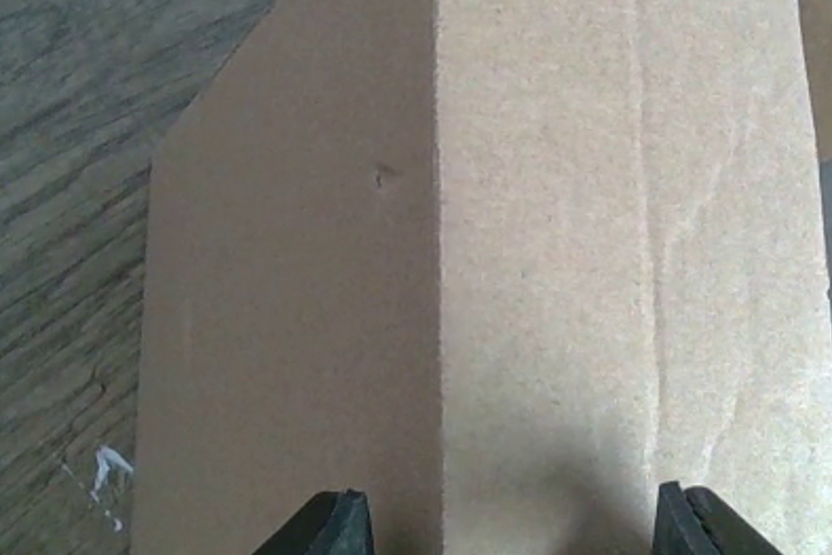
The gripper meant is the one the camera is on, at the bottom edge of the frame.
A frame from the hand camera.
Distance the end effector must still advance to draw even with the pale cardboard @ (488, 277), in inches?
Around 0.4 inches
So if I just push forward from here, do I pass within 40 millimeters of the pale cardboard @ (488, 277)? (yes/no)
Yes
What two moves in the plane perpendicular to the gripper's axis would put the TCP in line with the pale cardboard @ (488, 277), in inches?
Left: 0.1 inches, then up: 1.1 inches
